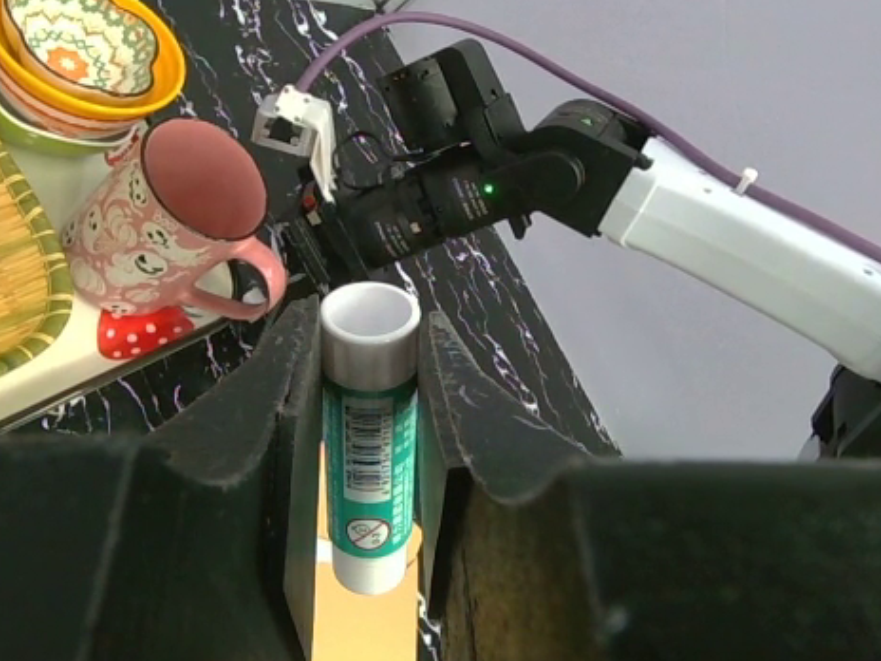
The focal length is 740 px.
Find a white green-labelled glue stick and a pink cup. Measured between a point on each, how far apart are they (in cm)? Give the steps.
White green-labelled glue stick: at (371, 318), depth ≈ 14.2 cm
Pink cup: at (177, 211), depth ≈ 42.4 cm
Gap across the image ≈ 11.9 cm
Depth gap = 42.4 - 14.2 = 28.2 cm
Total distance = √(gap across the image² + depth gap²) = √(11.9² + 28.2²) = 30.6 cm
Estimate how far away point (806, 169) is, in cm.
75.4
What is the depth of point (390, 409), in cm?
13.9
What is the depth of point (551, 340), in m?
0.861
